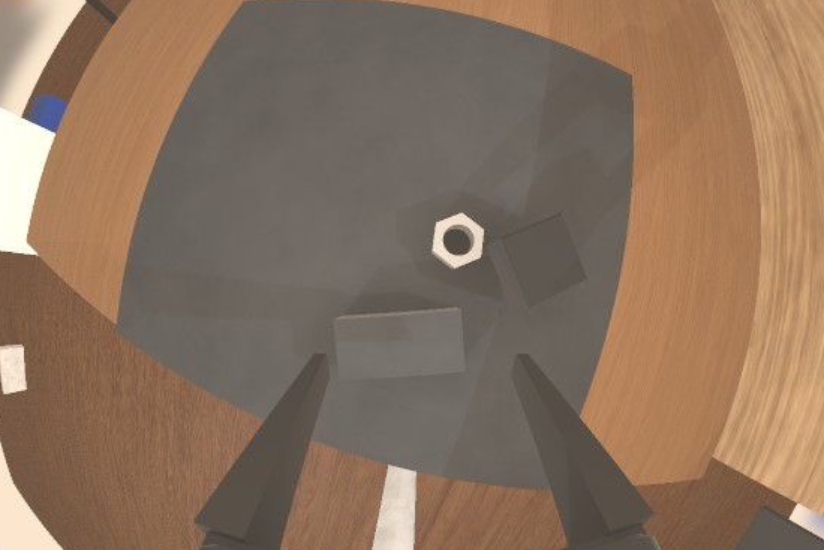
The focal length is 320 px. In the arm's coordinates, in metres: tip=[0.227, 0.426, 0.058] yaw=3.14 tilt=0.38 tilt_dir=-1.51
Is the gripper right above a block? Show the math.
Block: at (399, 343)
Spot straight below the gripper: (421, 351)
Error right in the picture ≈ -0.014 m
Error up in the picture ≈ 0.005 m
Picture right, in the arm's axes = (cos(yaw), sin(yaw)) = (cos(3.14), sin(3.14)) = (-1.000, 0.002)
Picture up, in the arm's axes = (-sin(yaw), cos(yaw)) = (-0.002, -1.000)
Move = error right * picture right + error up * picture up = -0.014 * (-1.000, 0.002) + 0.005 * (-0.002, -1.000) = (0.014, -0.005) m
New position = tip + move = (0.227, 0.426) + (0.014, -0.005) = (0.241, 0.421) m
Length of the move = sqrt(0.014^2 + (-0.005)^2) = 0.015 m
Lined up (within 0.02 m)? 0.015 < 0.02, so yes
